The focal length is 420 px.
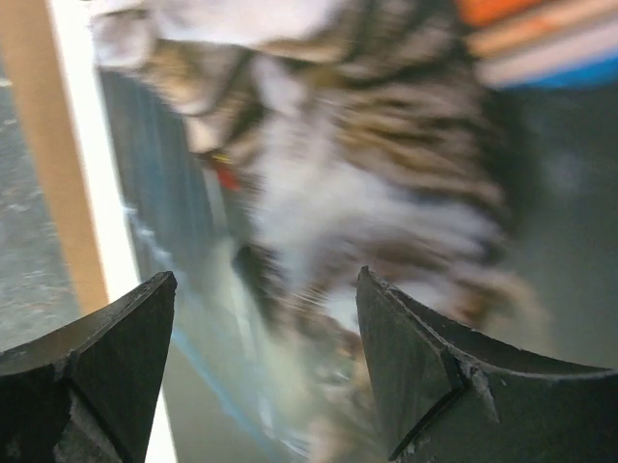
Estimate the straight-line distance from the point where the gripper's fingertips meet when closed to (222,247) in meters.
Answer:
0.04

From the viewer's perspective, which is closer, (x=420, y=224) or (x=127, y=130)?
(x=420, y=224)

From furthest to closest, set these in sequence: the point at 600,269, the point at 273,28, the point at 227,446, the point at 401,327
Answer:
the point at 227,446 → the point at 273,28 → the point at 600,269 → the point at 401,327

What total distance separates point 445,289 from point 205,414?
11.8cm

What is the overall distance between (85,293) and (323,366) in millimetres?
122

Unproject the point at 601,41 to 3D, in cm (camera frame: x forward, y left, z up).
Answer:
(13.6, -8.9, 5.8)

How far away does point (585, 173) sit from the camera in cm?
14.0

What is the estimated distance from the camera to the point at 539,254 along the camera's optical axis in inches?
5.70

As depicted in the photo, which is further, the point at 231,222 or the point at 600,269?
the point at 231,222

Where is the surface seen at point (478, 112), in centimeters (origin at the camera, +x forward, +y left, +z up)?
(14.6, -5.6, 4.0)

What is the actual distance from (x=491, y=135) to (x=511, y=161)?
11 mm

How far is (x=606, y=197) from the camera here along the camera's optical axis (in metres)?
0.14

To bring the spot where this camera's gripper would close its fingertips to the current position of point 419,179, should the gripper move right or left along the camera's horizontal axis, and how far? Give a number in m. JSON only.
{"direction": "right", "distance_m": 0.055}

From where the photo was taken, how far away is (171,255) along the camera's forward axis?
0.597ft

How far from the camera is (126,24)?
179 millimetres

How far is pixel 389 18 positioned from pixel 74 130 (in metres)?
0.15

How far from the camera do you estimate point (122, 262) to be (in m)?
0.19

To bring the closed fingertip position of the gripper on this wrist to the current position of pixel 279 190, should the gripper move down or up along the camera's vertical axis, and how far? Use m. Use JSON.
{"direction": "up", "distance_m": 0.034}

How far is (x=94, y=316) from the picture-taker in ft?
0.32

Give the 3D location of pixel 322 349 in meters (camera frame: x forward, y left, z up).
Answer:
(0.167, -0.005, -0.047)

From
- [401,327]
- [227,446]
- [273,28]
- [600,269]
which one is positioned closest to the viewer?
[401,327]

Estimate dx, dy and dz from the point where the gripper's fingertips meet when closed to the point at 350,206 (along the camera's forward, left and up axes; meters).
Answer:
(0.011, -0.031, 0.027)

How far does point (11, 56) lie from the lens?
0.20 m

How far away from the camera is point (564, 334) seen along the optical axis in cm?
14.5

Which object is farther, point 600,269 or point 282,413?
point 282,413

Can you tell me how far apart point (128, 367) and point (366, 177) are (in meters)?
0.10

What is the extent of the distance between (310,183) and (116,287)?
0.351 ft
